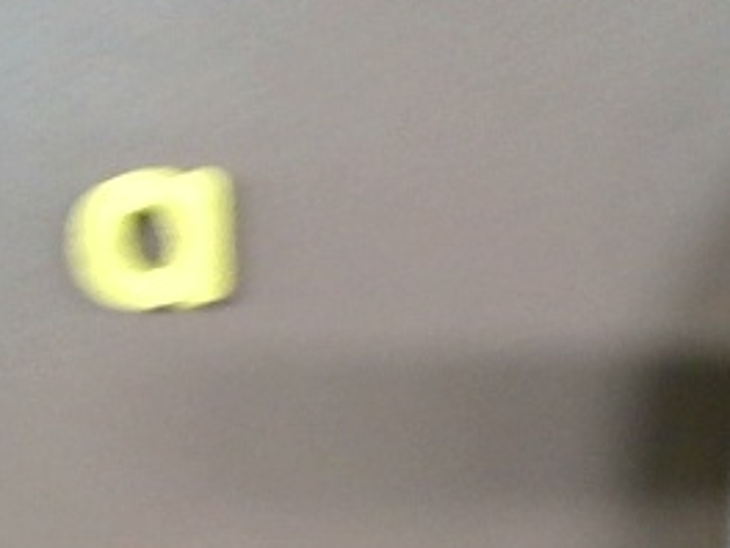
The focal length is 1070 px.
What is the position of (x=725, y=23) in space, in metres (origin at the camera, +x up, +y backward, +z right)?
(0.045, -0.204, 0.066)

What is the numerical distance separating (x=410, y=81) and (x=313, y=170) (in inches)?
0.94

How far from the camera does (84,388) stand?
0.665ft

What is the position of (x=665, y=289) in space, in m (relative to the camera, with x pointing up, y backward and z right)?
(-0.003, -0.206, 0.057)

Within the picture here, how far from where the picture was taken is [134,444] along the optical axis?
0.204 meters

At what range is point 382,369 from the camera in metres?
0.205

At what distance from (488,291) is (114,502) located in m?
0.083

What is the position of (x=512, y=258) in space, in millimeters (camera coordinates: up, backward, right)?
(3, -205, 28)

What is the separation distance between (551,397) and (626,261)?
0.096 feet

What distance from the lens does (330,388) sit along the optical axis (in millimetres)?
205

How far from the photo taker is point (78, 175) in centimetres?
20.1

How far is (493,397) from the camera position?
0.206m

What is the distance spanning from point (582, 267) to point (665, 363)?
0.082 feet

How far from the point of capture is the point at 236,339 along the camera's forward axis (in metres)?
0.204

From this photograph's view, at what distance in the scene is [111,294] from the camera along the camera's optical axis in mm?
196

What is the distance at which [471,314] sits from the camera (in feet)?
0.673

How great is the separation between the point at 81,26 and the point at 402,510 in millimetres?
108

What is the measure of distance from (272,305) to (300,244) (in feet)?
0.041
